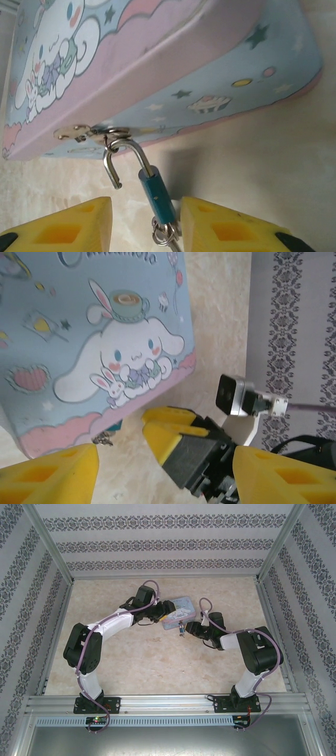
I need to move sideways to line up with the padlock at [157, 192], and the move is 0.6 centimeters right.
I need to move sideways to line up with the key at [164, 236], and the move is 1.0 centimeters right.
I need to move sideways to line up with the hasp at [83, 132], and the move is 2.8 centimeters left.
Along where the gripper points, the separation between its tips and the hasp at [83, 132] is 2.1 centimeters.
Lining the jaws up with the light-blue cartoon tin at [151, 40] requires a translation of 0.1 centimeters right and 6.5 centimeters up.
